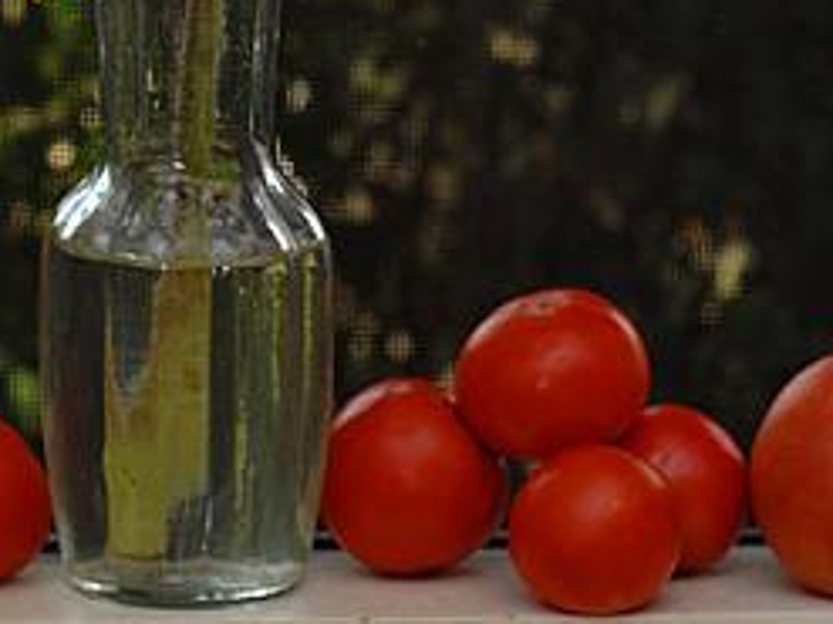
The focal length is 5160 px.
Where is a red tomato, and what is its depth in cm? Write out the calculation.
Location: (409, 480)
Edges: (376, 386), (440, 568)
Span in pixels = sqrt((440 - 376)^2 + (568 - 386)^2) = 193 px
Actual span ≈ 5.6 cm
Depth = focal length * actual span / span in pixels = 5160 * 5.6 / 193 = 149.7 cm
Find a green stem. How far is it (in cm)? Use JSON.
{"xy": [180, 295], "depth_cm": 141.7}
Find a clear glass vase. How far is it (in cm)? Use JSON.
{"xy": [190, 258], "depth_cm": 141.9}
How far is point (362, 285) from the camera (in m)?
1.597
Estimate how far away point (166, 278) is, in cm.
141.8
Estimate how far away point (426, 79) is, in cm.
159.8
